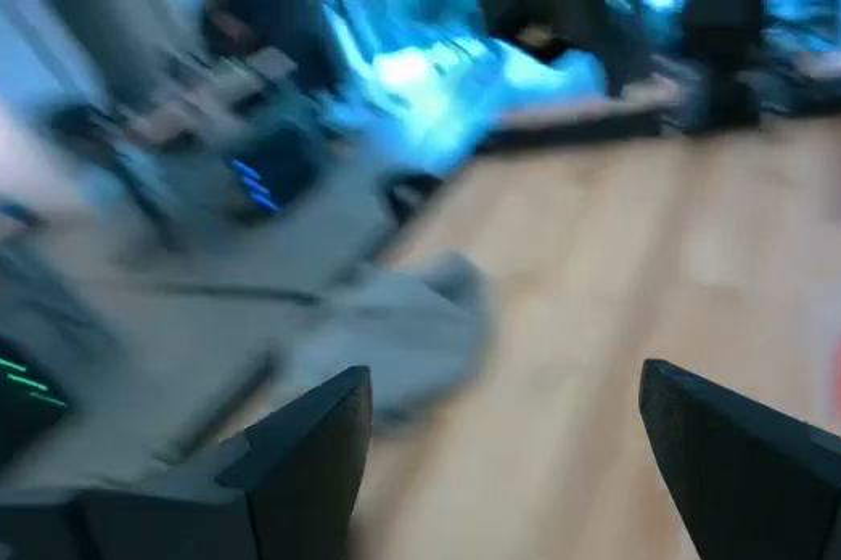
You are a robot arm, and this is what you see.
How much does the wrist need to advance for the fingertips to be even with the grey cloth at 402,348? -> I'd say 29.8 centimetres.
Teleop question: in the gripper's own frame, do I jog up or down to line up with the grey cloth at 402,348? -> Shift down.
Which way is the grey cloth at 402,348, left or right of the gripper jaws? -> For the grey cloth at 402,348, it's left.
